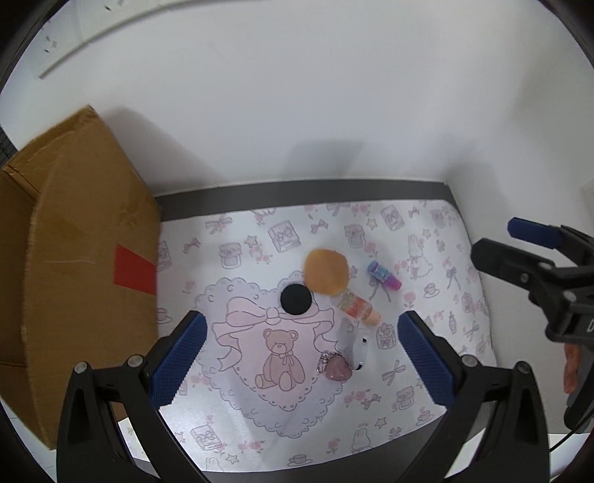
Input: How far is the spot at <279, 161> away from the teddy-print mat at <282, 357> in mm? Roughly is fine. Digits only.
Output: 263
Input: The peach tube at <356, 307> is how far from the spot at <396, 112> in mm? Roughly is fine. Digits only.
Output: 256
Input: Find a black disc. Give the pixel, then the depth in mm.
Output: <295, 299>, 281 millimeters
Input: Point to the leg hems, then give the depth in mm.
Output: leg hems not found
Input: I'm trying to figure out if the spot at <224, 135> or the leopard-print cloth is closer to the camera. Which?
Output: leopard-print cloth not found
Input: How much depth separates the spot at <270, 122> from the spot at <423, 228> in mm? Roughly is fine. Digits only.
Output: 122
